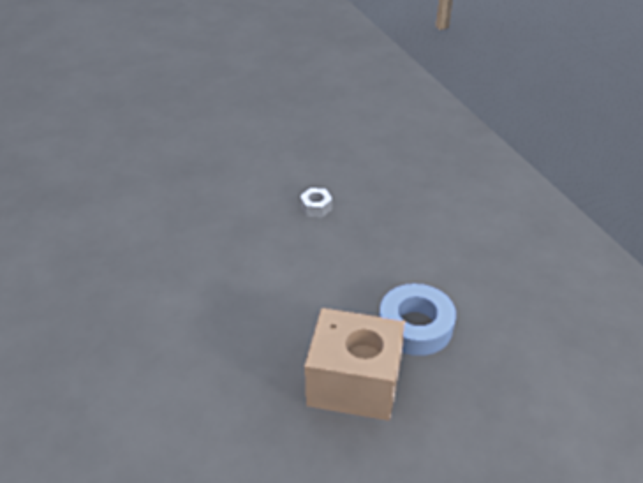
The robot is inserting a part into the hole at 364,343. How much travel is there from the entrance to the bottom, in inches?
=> 0.7
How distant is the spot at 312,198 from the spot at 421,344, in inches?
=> 8.1
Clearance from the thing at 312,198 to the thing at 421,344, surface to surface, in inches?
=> 5.0
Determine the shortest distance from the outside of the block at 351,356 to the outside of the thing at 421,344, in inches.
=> 0.4
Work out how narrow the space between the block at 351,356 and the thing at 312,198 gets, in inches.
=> 6.3
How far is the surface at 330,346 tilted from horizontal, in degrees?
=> 0
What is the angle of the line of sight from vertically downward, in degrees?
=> 48
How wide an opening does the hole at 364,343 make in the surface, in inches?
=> 1.1
